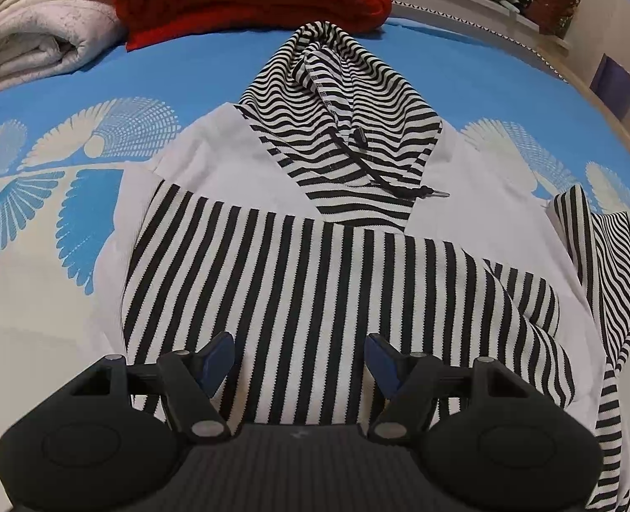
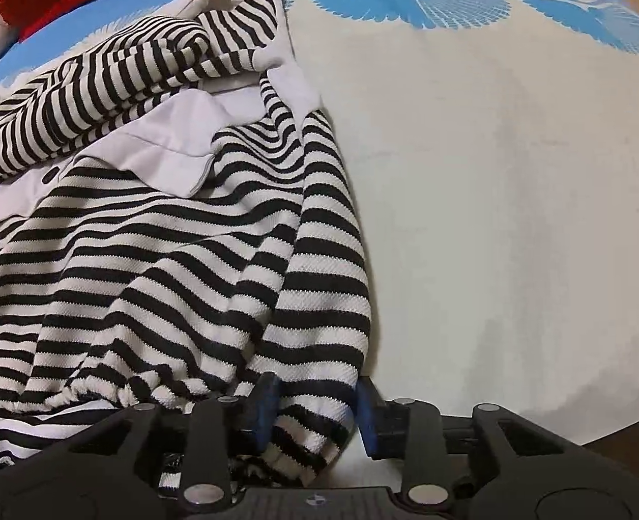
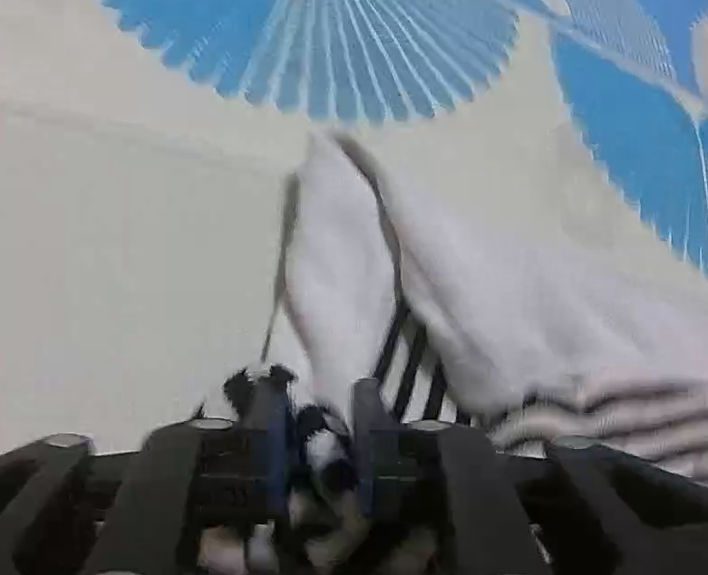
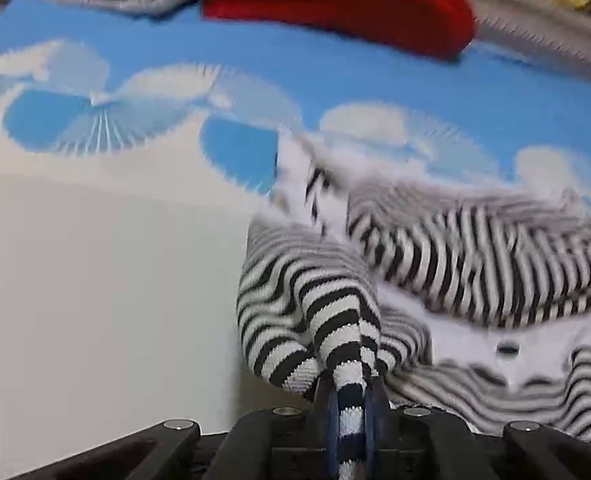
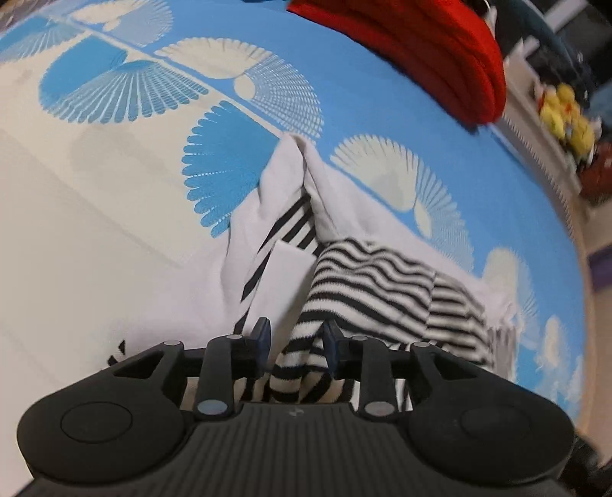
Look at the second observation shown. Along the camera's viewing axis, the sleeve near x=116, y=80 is 27.6 cm out.
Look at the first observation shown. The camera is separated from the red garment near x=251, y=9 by 47.9 cm.
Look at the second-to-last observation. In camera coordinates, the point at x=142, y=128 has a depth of 61.8 cm.
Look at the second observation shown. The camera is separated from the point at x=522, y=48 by 32.2 cm.
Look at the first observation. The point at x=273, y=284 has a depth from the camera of 22.1 cm.
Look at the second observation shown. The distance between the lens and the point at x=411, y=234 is 21.9 cm.
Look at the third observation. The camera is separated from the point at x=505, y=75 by 38.1 cm.
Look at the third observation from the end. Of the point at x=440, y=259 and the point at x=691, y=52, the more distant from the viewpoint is the point at x=691, y=52.
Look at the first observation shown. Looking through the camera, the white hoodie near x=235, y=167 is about 28.2 cm away.
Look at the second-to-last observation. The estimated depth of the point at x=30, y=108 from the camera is 62.0 cm.
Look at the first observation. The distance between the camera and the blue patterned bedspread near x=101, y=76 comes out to 41.7 cm.
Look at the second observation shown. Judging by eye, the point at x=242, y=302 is 18.9 cm from the camera.
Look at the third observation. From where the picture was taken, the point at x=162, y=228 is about 26.0 cm away.
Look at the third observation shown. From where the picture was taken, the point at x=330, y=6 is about 34.6 cm away.
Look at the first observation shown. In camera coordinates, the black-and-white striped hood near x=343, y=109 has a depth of 33.7 cm.
